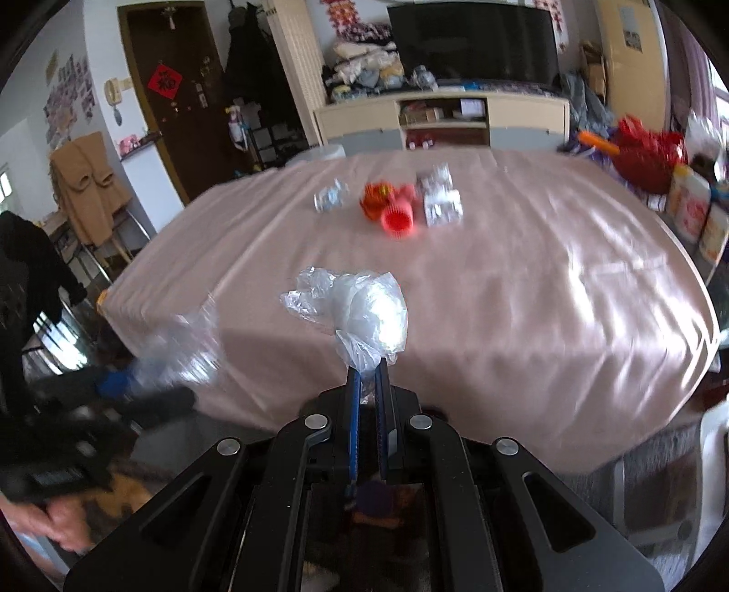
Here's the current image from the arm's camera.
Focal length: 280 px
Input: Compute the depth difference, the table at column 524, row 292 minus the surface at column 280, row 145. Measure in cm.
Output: -172.0 cm
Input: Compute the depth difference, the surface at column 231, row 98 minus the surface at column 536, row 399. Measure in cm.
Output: 147.9 cm
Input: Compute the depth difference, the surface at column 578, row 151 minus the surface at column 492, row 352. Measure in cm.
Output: 83.2 cm
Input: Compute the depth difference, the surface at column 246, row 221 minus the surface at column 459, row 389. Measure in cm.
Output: 22.8 cm
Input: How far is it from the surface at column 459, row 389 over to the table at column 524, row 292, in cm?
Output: 10.1 cm
